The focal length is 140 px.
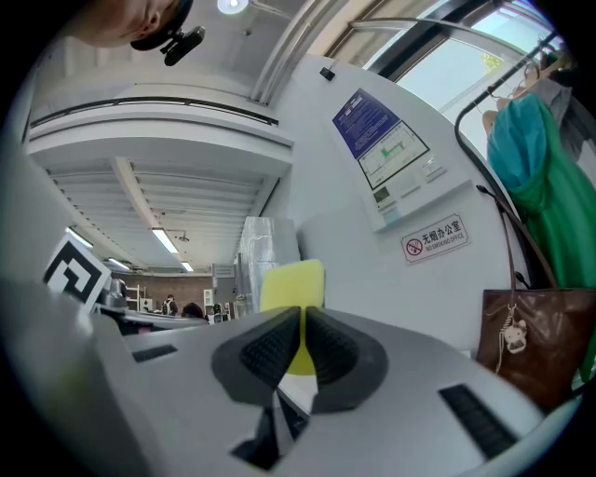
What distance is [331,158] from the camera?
915 millimetres

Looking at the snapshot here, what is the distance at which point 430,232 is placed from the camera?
0.420 metres

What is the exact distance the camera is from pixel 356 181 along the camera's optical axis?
0.687 metres

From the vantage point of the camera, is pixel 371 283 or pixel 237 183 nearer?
pixel 371 283

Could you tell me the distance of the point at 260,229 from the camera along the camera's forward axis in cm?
96.2

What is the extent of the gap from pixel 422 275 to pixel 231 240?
4189 millimetres

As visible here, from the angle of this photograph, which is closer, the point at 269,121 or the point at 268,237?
the point at 268,237

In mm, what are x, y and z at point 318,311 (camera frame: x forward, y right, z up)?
(95, 12, -53)

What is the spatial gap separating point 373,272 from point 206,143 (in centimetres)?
158.3

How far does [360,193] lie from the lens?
2.164 ft

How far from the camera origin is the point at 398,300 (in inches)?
19.65

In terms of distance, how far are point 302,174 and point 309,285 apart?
131.3cm

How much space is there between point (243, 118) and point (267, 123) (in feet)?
3.446

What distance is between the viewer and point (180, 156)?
3.138ft

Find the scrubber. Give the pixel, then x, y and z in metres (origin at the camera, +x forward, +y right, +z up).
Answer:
(293, 283), at (0.125, -0.007, -0.042)

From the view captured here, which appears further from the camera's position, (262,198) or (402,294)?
(262,198)

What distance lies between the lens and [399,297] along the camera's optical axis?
494 mm

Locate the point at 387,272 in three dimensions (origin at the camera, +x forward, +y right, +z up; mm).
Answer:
(560, 383, -153)
